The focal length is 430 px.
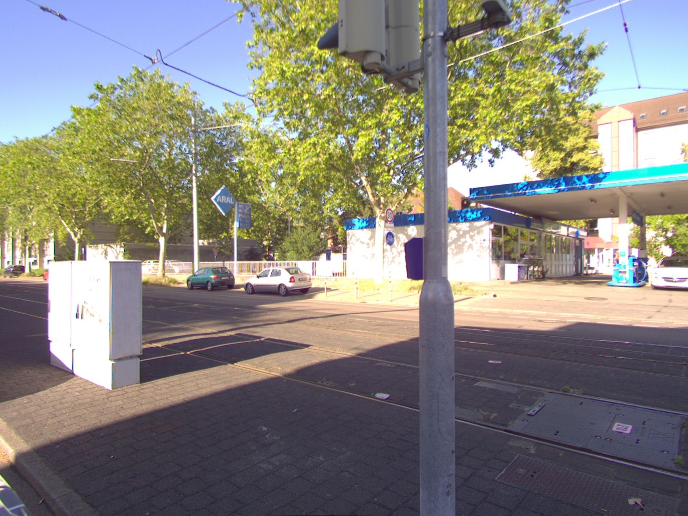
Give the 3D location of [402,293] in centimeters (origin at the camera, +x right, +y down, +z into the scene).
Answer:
(271, 159, 2014)

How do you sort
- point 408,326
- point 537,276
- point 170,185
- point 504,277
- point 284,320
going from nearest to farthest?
point 408,326 → point 284,320 → point 504,277 → point 537,276 → point 170,185

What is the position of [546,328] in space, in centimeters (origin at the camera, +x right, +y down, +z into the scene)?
(427, 145, 931)

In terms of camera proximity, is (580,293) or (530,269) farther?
(530,269)

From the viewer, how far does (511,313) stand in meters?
13.6

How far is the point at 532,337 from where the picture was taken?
7.96 meters

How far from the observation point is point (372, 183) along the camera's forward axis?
24.3m

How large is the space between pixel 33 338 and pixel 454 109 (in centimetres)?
905

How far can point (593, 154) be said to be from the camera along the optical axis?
199 feet

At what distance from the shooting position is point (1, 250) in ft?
250

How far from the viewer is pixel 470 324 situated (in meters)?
9.81

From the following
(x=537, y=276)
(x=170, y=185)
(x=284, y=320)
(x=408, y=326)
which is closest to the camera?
(x=408, y=326)

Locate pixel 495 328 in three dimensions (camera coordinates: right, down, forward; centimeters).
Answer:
(315, 143, 911)

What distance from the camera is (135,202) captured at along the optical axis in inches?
1435

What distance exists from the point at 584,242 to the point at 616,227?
11839 mm

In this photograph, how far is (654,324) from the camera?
10824 mm

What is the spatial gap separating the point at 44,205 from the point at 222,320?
43.4 m

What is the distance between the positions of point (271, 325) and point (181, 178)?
26274 mm

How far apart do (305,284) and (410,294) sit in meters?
5.23

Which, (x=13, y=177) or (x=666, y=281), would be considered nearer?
(x=666, y=281)

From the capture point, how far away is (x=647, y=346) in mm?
7046

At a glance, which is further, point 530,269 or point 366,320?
point 530,269

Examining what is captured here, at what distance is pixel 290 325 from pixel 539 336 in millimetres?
5010
